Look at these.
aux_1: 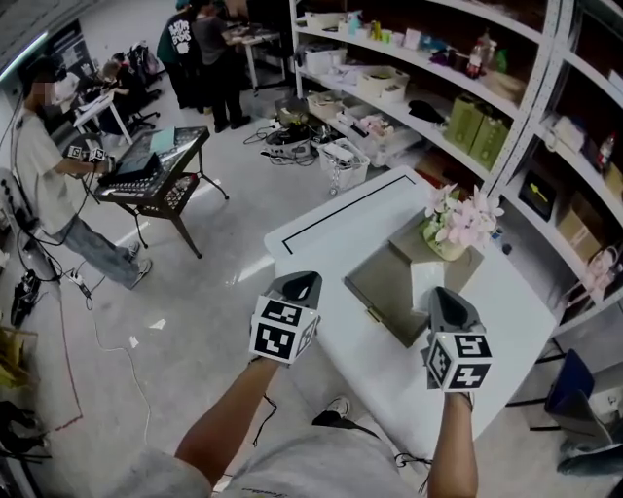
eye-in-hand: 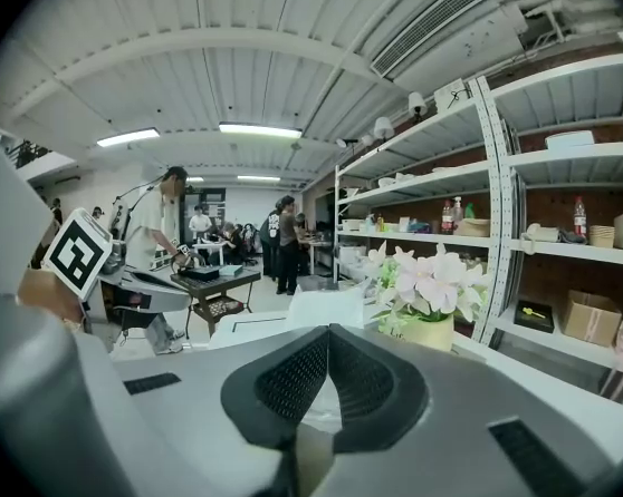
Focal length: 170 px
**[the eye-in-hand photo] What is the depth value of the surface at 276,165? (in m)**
4.52 meters

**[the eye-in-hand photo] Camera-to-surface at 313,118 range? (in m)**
2.36 meters

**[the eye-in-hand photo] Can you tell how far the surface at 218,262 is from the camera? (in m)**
3.29 meters

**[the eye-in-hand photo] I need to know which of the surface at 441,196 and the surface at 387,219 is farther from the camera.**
the surface at 387,219

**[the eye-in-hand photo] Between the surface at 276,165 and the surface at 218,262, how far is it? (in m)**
3.05 meters

